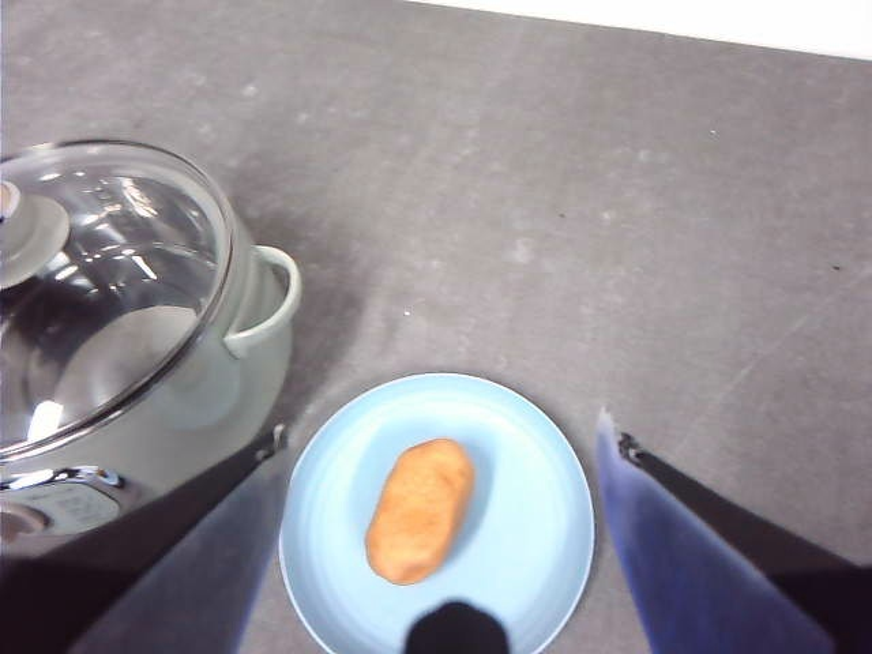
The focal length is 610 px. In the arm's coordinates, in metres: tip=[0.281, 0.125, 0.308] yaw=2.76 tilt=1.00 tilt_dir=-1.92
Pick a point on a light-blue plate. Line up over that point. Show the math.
Light-blue plate: at (532, 545)
Going straight down, the gripper lands at: (460, 652)
Error right in the image: about 0.046 m
Error up in the image: about 0.060 m
Image right, in the arm's axes = (cos(yaw), sin(yaw)) = (cos(2.76), sin(2.76)) = (-0.928, 0.372)
Image up, in the arm's axes = (-sin(yaw), cos(yaw)) = (-0.372, -0.928)
Move = error right * image right + error up * image up = 0.046 * (-0.928, 0.372) + 0.060 * (-0.372, -0.928) = (-0.065, -0.039) m
Target = tip + move = (0.281, 0.125) + (-0.065, -0.039) = (0.216, 0.086) m
Length of the move = sqrt((-0.065)^2 + (-0.039)^2) = 0.076 m
Lined up before the move (within 0.02 m)? 0.076 >= 0.02, so no
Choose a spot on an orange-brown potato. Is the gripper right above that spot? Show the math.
Orange-brown potato: at (418, 507)
Going straight down, the gripper lands at: (460, 652)
Error right in the image: about -0.024 m
Error up in the image: about 0.067 m
Image right, in the arm's axes = (cos(yaw), sin(yaw)) = (cos(2.76), sin(2.76)) = (-0.928, 0.372)
Image up, in the arm's axes = (-sin(yaw), cos(yaw)) = (-0.372, -0.928)
Move = error right * image right + error up * image up = -0.024 * (-0.928, 0.372) + 0.067 * (-0.372, -0.928) = (-0.003, -0.071) m
Target = tip + move = (0.281, 0.125) + (-0.003, -0.071) = (0.278, 0.054) m
Length of the move = sqrt((-0.003)^2 + (-0.071)^2) = 0.071 m
Lined up (within 0.02 m)? 0.071 >= 0.02, so no
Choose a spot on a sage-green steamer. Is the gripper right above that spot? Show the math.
Sage-green steamer: at (243, 359)
Going straight down, the gripper lands at: (460, 652)
Error right in the image: about -0.133 m
Error up in the image: about 0.146 m
Image right, in the arm's axes = (cos(yaw), sin(yaw)) = (cos(2.76), sin(2.76)) = (-0.928, 0.372)
Image up, in the arm's axes = (-sin(yaw), cos(yaw)) = (-0.372, -0.928)
Move = error right * image right + error up * image up = -0.133 * (-0.928, 0.372) + 0.146 * (-0.372, -0.928) = (0.069, -0.185) m
Target = tip + move = (0.281, 0.125) + (0.069, -0.185) = (0.350, -0.060) m
Length of the move = sqrt(0.069^2 + (-0.185)^2) = 0.197 m
Lined up (within 0.02 m)? 0.197 >= 0.02, so no
